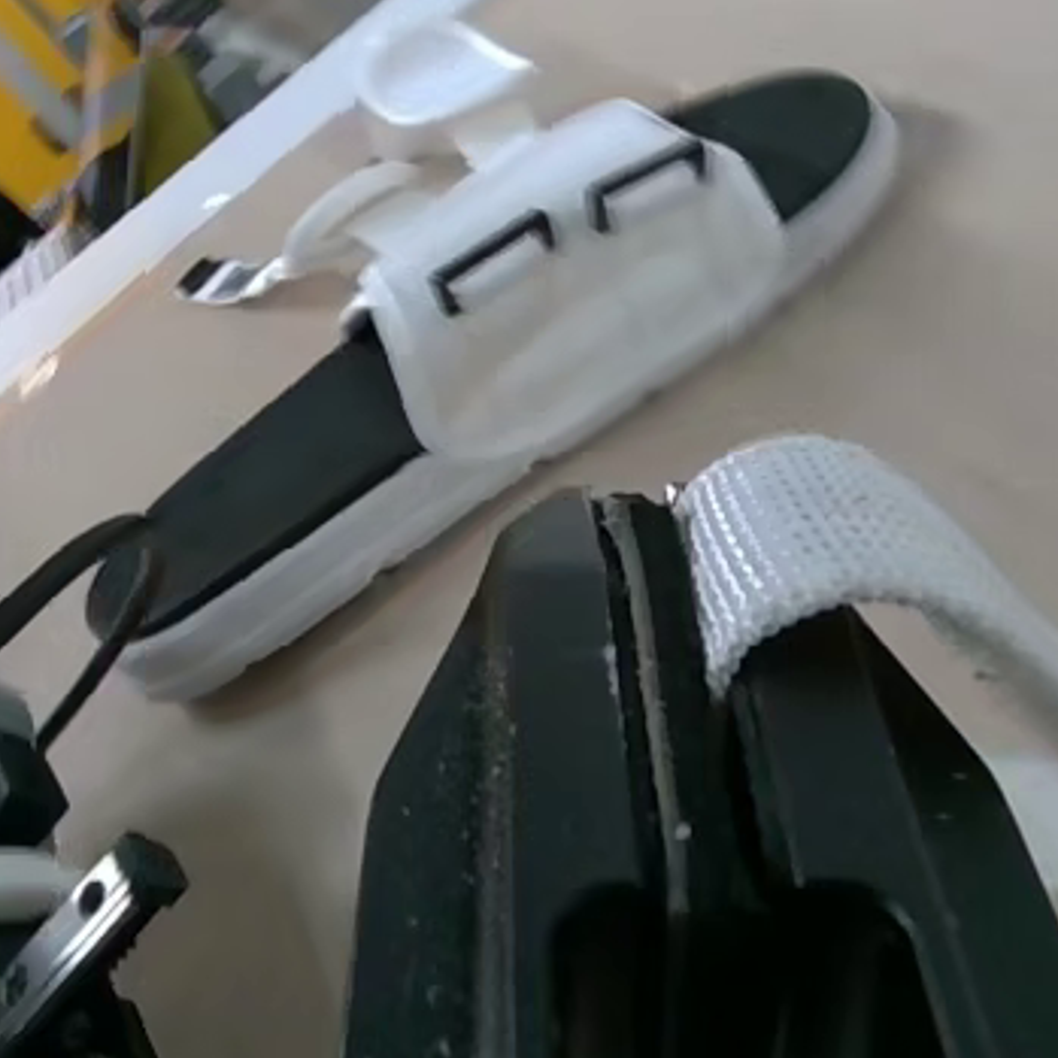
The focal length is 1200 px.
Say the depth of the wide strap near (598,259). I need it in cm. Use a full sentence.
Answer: The distance from the camera to the wide strap near (598,259) is 25.8 cm.
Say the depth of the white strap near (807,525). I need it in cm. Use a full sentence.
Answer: The distance from the camera to the white strap near (807,525) is 7.2 cm.
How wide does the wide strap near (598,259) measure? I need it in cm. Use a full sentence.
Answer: The real-world width of the wide strap near (598,259) is close to 6.3 cm.
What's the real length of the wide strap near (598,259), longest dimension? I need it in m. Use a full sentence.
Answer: End to end, the wide strap near (598,259) spans about 0.090 m.
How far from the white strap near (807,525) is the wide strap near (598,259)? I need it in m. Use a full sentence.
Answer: The distance separating the wide strap near (598,259) and the white strap near (807,525) is roughly 0.190 m.
